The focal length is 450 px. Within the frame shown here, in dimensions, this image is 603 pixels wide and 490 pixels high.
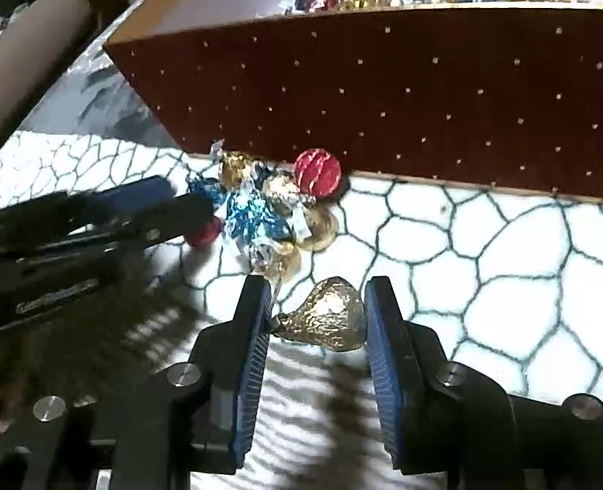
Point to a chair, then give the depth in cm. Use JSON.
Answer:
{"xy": [27, 51], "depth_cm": 78.2}

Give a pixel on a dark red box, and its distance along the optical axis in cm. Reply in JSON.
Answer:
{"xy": [427, 102], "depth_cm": 15.0}

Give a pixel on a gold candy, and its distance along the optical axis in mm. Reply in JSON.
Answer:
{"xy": [329, 316], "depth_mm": 122}

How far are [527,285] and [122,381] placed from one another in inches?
7.47

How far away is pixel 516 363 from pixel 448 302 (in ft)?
0.12

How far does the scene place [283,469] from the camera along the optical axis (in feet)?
0.52

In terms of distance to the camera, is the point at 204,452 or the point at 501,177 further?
the point at 501,177

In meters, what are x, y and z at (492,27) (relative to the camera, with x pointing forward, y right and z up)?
(0.110, 0.056, 0.062)

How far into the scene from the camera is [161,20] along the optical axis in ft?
0.76

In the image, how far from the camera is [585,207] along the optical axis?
0.524 ft

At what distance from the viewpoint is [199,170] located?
0.879ft

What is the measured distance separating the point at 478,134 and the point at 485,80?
0.03 meters

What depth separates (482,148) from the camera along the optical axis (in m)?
0.16

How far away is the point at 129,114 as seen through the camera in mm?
345

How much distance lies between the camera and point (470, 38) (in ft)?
0.39

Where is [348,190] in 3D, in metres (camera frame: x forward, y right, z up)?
(0.214, 0.023, 0.026)

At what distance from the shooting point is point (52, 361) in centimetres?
23.2

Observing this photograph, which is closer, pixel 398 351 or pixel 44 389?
pixel 398 351

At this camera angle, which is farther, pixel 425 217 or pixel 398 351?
pixel 425 217

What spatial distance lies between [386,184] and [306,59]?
0.08 m
